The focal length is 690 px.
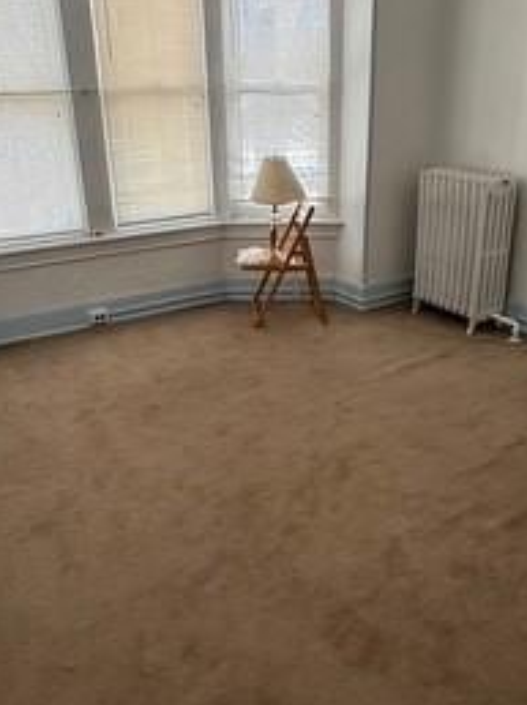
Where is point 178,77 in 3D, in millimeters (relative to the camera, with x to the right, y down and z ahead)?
(-507, -1669, 4341)

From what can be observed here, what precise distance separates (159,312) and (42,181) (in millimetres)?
1066

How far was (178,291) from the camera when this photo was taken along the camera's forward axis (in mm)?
4675

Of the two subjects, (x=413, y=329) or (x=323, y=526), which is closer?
(x=323, y=526)

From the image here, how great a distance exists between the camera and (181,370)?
3711 millimetres

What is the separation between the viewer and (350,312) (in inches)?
177

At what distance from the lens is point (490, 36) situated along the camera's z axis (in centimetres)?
396

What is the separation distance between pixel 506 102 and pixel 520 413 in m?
1.91

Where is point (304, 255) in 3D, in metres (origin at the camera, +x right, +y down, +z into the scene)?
(0.26, -0.58, 4.26)

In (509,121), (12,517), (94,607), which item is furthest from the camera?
(509,121)

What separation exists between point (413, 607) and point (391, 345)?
2114 mm

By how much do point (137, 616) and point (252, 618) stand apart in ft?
1.12

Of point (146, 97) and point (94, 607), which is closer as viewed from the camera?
point (94, 607)

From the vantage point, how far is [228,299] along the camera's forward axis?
15.9 feet

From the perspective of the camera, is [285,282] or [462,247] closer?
[462,247]

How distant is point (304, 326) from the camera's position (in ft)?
14.1

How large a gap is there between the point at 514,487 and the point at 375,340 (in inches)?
62.9

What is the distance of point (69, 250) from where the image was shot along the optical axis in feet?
13.9

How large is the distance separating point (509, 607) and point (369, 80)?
3123 millimetres

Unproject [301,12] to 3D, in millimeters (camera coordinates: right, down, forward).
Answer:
(244, -2039, 4257)

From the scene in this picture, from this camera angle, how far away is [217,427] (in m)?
3.09

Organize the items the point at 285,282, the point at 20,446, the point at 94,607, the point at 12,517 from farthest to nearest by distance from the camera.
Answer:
the point at 285,282
the point at 20,446
the point at 12,517
the point at 94,607

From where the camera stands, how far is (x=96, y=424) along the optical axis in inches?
125
